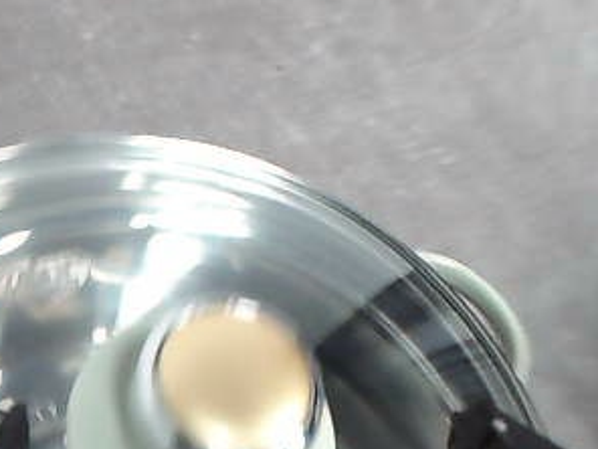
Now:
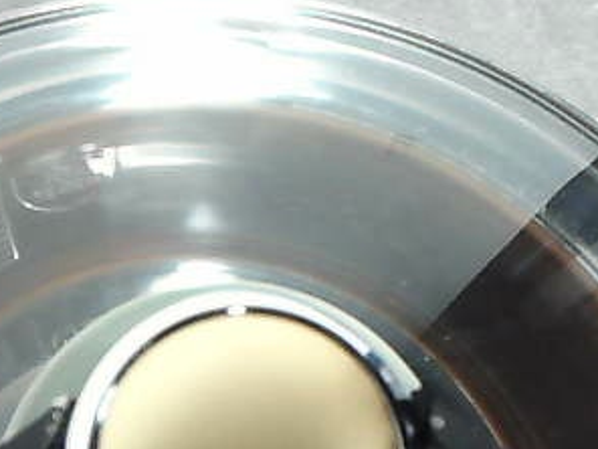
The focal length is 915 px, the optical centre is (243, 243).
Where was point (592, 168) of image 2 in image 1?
[406, 279]
